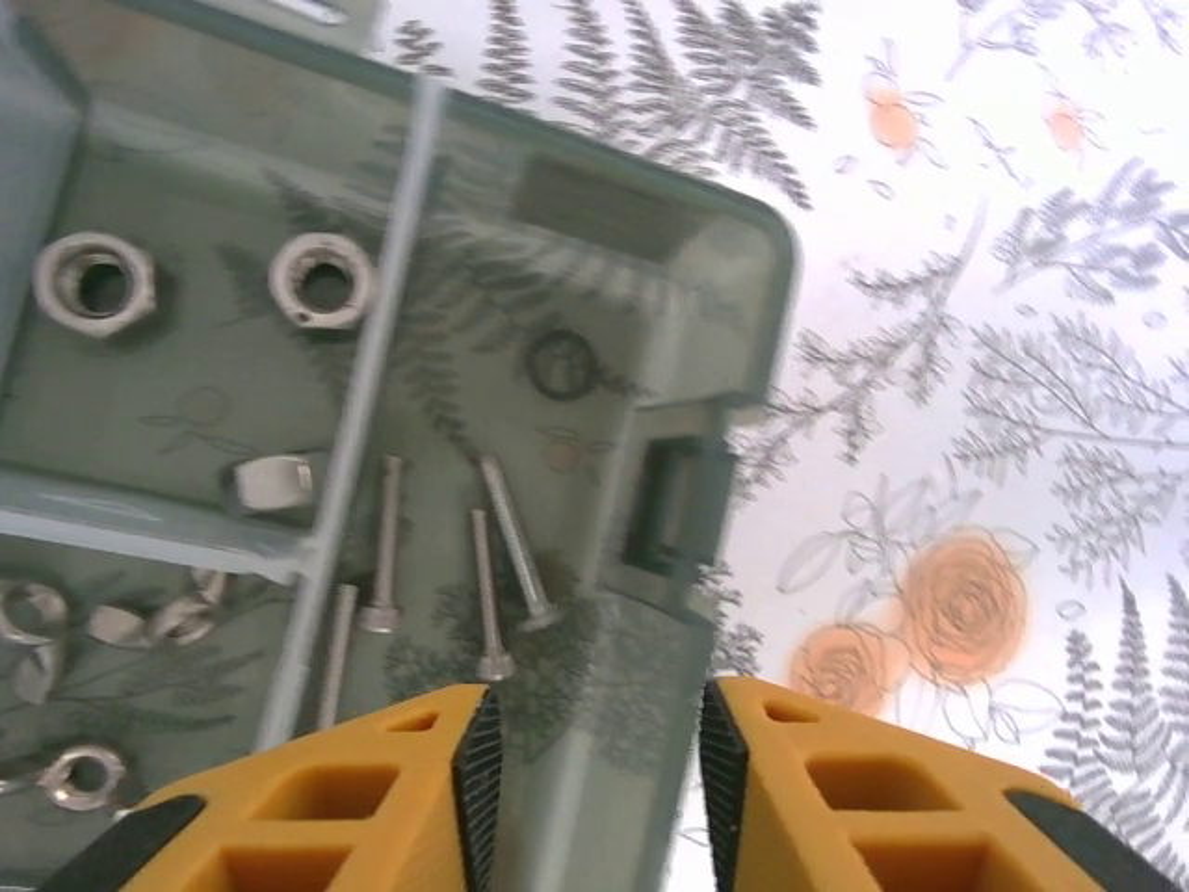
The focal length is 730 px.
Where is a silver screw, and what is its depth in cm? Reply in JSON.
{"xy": [543, 614], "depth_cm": 16.1}
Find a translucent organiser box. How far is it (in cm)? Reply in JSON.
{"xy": [580, 305], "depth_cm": 16.6}
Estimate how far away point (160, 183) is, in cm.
14.3
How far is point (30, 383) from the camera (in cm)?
13.7
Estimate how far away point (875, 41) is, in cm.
19.1
